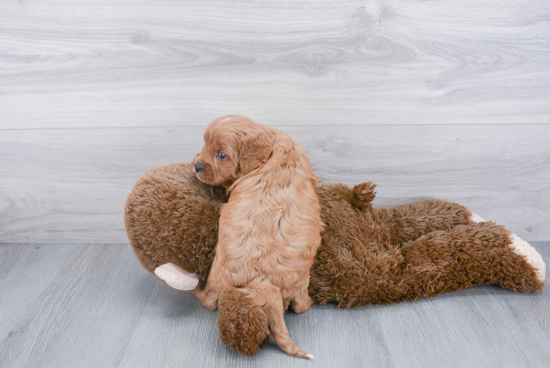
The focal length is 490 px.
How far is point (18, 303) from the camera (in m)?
0.632
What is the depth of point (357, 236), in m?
0.634
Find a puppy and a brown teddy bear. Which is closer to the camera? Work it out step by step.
Puppy: at (261, 219), depth ≈ 54.0 cm
Brown teddy bear: at (340, 258), depth ≈ 61.2 cm
Compare the depths: 54.0 < 61.2
Closer: puppy
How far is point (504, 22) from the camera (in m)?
0.673
